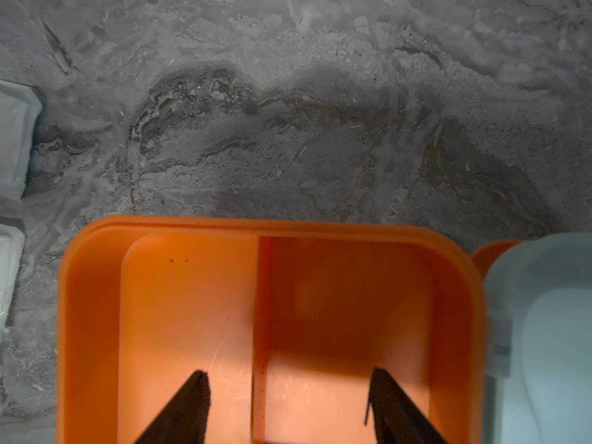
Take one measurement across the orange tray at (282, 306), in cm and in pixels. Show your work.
True span ≈ 16.7 cm
Edge pixels: (58, 347), (484, 350)
Apparent span = sqrt((484 - 58)^2 + (350 - 347)^2) = 426 px
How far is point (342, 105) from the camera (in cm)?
22.1
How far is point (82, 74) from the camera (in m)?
0.24
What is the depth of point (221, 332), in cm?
12.6
